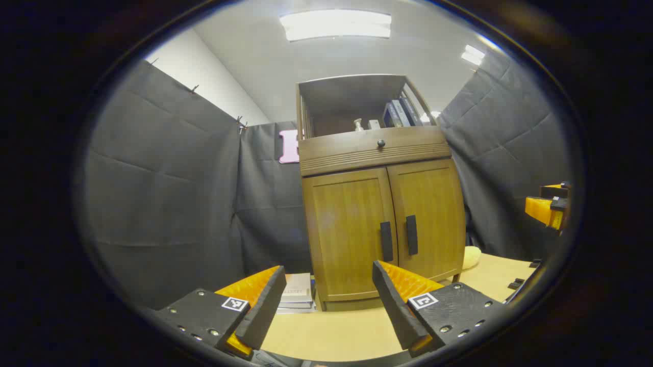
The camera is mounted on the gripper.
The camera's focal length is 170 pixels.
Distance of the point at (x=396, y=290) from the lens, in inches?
Approximately 3.2 inches.
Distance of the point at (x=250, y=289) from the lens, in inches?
Approximately 3.3 inches.
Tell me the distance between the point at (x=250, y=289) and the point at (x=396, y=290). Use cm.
They're about 10.0 centimeters apart.
